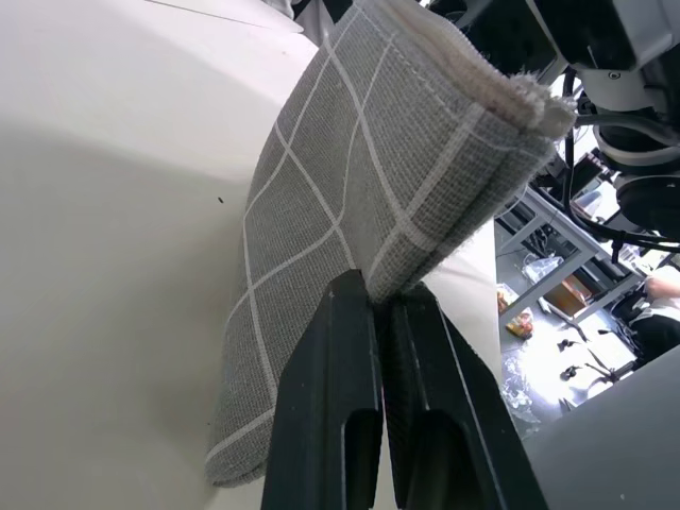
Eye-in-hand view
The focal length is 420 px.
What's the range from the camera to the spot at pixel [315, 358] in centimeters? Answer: 6.5
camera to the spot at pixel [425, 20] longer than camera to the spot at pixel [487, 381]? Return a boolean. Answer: True
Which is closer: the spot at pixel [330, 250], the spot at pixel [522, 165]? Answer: spot at pixel [522, 165]
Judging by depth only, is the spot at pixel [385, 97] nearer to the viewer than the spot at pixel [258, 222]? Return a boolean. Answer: True
